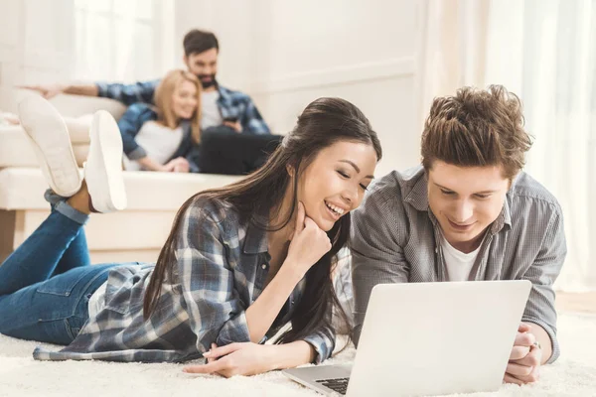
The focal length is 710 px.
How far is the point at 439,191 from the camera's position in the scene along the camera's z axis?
1.35m

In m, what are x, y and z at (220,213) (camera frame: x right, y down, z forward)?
(-0.15, 0.03, 1.38)

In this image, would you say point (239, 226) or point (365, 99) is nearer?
point (239, 226)

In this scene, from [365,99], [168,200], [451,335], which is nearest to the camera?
[451,335]

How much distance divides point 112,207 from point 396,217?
81 cm

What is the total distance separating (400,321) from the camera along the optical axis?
1.08m

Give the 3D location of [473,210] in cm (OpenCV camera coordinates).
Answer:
(32, 2, 131)

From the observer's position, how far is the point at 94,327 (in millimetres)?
1507

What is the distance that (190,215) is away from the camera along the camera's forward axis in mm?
1371

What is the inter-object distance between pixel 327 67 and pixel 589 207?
1.79 m

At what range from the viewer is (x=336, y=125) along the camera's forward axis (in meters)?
1.38

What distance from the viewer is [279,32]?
4.50 m

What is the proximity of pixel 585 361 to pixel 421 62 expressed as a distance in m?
1.92

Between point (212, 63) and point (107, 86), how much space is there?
25.0 inches

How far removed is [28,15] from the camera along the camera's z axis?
3830mm

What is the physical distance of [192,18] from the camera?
14.8 feet

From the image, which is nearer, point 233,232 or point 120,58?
point 233,232

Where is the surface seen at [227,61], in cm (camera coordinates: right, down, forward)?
(-46, -91, 470)

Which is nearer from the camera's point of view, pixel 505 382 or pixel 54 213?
pixel 505 382

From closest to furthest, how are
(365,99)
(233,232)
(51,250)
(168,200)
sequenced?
(233,232)
(51,250)
(168,200)
(365,99)

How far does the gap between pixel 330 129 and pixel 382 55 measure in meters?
2.43

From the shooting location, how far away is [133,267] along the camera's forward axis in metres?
1.66

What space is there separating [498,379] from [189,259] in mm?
594
